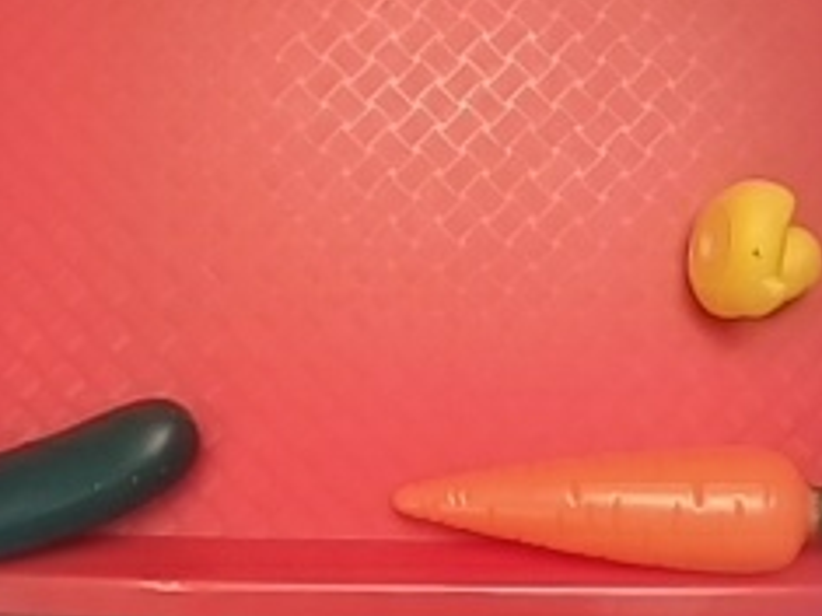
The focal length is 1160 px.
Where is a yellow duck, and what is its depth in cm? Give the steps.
Position in the image: (750, 250)
Edge pixels: (717, 197), (778, 311)
Apparent size = sqrt((778 - 717)^2 + (311 - 197)^2) = 129 px
Physical size: about 3.0 cm
Depth = focal length * physical size / apparent size = 1160 * 3.0 / 129 = 27.0 cm
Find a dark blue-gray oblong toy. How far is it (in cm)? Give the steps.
Position in the image: (54, 484)
Edge pixels: (38, 443), (74, 542)
Apparent size = sqrt((74 - 38)^2 + (542 - 443)^2) = 105 px
Physical size: about 2.4 cm
Depth = focal length * physical size / apparent size = 1160 * 2.4 / 105 = 26.5 cm
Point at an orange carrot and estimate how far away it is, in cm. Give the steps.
Position in the image: (638, 512)
Edge pixels: (671, 453), (671, 565)
Apparent size = 565 - 453 = 112 px
Physical size: about 2.5 cm
Depth = focal length * physical size / apparent size = 1160 * 2.5 / 112 = 25.9 cm
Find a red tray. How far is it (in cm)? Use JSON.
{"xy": [26, 50], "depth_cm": 29.7}
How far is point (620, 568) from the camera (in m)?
0.270
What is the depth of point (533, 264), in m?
0.288
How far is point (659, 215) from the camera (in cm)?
28.9
